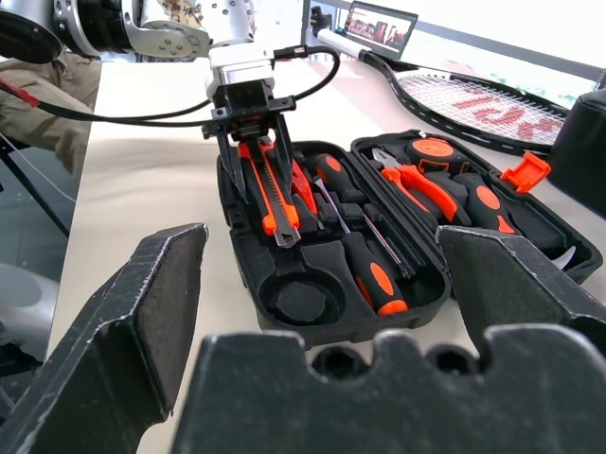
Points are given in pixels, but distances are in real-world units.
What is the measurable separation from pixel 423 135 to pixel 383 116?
5.63 inches

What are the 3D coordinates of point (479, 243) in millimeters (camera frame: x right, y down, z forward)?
(39, 4, 82)

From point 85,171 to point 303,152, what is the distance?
0.742 ft

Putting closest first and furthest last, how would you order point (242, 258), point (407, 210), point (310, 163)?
point (242, 258) < point (407, 210) < point (310, 163)

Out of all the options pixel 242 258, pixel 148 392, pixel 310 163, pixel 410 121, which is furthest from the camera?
pixel 410 121

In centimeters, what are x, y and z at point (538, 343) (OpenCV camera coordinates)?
(3.1, 1.6, 4.9)

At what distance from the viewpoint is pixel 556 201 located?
0.43 meters

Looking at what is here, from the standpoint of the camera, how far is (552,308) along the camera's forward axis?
0.198ft

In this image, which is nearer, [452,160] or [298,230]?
[298,230]

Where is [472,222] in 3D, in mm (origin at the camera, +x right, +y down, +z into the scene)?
(153, -2, 332)

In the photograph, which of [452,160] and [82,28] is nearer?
[82,28]

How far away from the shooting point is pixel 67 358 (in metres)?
0.06

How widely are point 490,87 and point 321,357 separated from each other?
79.7cm

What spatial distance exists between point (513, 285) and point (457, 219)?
27.9cm

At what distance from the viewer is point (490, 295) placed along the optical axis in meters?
0.08

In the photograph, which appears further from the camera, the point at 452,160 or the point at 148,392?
the point at 452,160

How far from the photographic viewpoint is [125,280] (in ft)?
0.21

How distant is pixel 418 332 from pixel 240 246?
0.455 feet

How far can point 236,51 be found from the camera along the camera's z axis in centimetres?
29.5

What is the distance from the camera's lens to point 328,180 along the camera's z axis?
1.190 ft

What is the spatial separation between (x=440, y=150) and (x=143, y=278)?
0.41 metres

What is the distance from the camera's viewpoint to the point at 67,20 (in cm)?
32.4

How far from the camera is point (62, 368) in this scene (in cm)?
5.4
